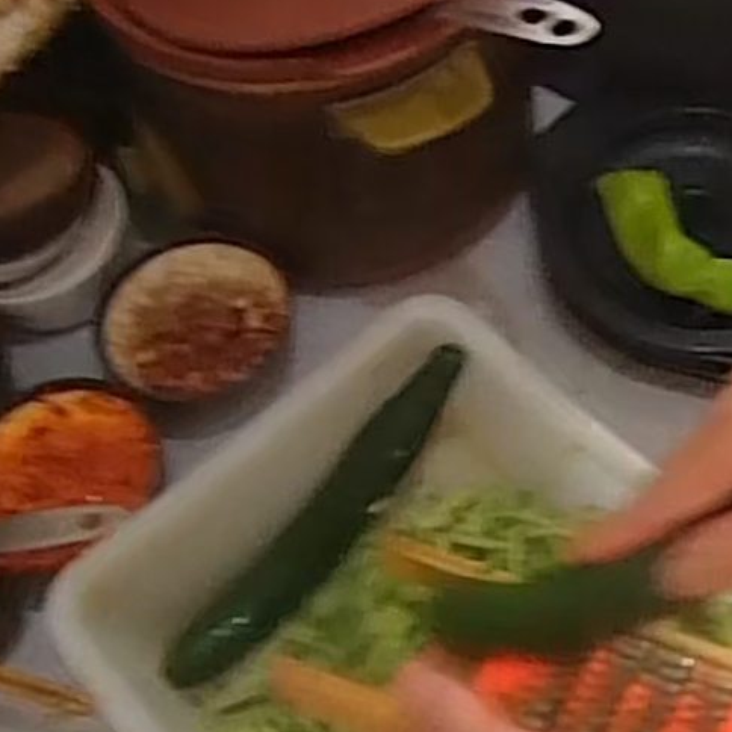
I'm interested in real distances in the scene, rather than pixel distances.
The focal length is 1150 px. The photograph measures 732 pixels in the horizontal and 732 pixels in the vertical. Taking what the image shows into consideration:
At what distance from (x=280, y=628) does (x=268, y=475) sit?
0.087 m

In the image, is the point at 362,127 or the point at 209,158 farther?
the point at 209,158

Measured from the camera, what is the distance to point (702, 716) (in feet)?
1.430

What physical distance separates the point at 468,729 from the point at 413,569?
11.7 centimetres

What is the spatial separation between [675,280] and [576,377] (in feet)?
0.284

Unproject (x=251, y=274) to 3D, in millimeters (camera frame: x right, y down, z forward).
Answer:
(-68, -55, 693)

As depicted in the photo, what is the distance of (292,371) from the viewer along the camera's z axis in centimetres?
66.6

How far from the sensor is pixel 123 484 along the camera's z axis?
0.641 m

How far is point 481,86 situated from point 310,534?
9.75 inches

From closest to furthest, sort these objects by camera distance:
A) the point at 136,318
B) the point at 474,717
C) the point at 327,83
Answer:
the point at 474,717, the point at 327,83, the point at 136,318

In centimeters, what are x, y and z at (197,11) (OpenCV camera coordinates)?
(-7.8, -16.4, 52.9)

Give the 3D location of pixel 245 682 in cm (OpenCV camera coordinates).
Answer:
(-6.0, 16.0, 60.2)

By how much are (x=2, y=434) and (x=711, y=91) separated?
47.0 cm

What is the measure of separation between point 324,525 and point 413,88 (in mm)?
229

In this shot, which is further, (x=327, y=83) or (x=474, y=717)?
(x=327, y=83)

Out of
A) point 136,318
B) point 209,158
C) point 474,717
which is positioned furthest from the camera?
point 136,318

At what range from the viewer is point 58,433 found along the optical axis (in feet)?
2.127

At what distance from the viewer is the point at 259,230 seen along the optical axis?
0.672 metres

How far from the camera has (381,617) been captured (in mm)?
572

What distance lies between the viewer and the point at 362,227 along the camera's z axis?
672 mm

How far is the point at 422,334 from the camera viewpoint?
594mm

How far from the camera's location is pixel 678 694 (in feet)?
1.462

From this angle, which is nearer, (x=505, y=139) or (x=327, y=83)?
(x=327, y=83)
